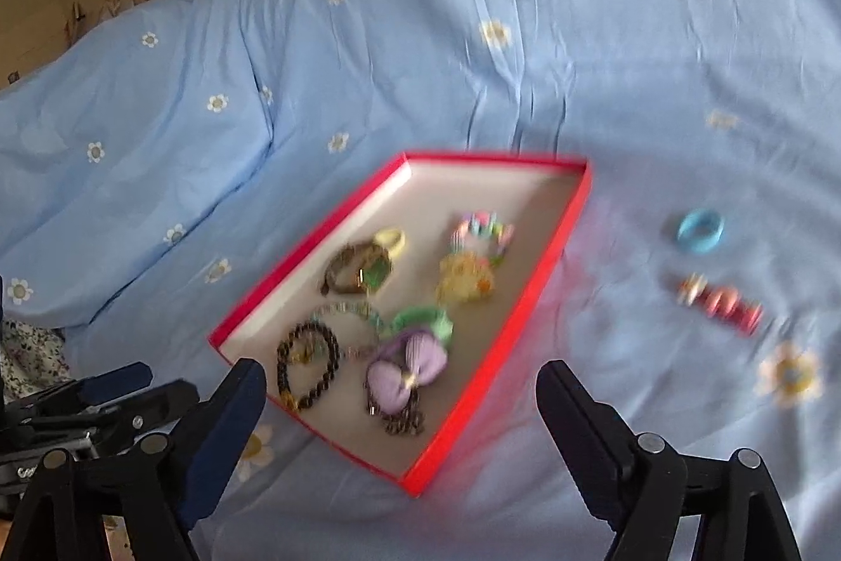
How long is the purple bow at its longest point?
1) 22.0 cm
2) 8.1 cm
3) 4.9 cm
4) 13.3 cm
3
